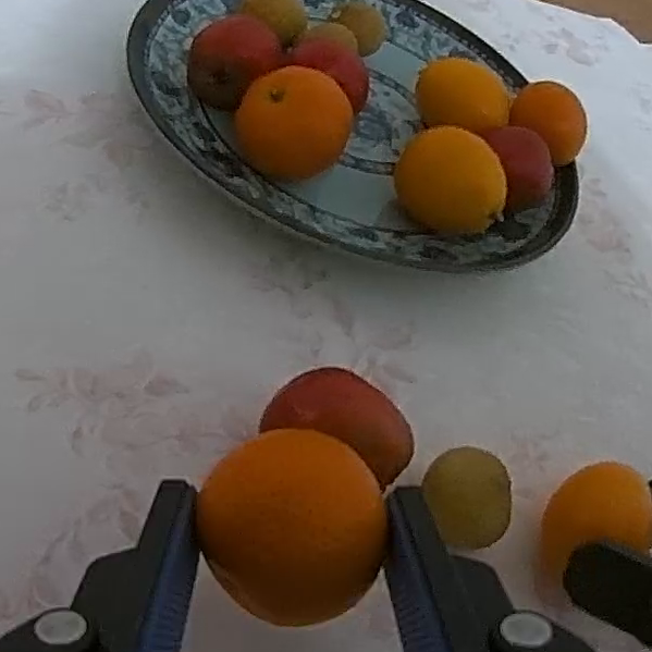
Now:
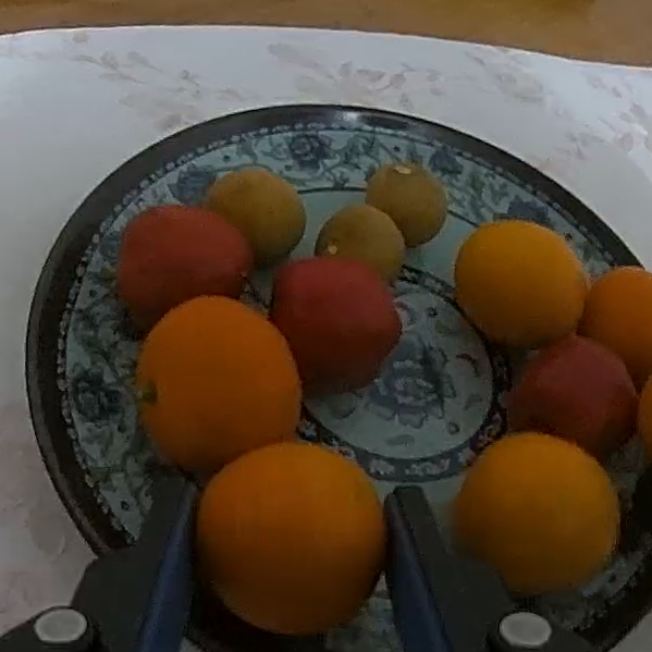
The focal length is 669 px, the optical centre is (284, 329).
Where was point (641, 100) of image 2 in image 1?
[571, 28]
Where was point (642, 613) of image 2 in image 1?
[523, 260]
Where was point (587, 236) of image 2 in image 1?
[502, 76]
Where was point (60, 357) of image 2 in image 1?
[144, 57]
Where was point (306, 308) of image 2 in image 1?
[308, 47]
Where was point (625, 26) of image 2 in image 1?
out of view
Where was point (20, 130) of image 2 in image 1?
out of view
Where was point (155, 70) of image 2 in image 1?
out of view
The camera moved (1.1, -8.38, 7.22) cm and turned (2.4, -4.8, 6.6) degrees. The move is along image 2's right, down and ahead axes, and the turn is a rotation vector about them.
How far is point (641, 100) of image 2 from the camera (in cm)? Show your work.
Match in image 1: (571, 28)
Lens distortion: too large to triangulate
Depth: about 28.8 cm
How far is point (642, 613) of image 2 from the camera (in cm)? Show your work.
Match in image 1: (523, 260)
Lens distortion: too large to triangulate
Depth: about 11.9 cm
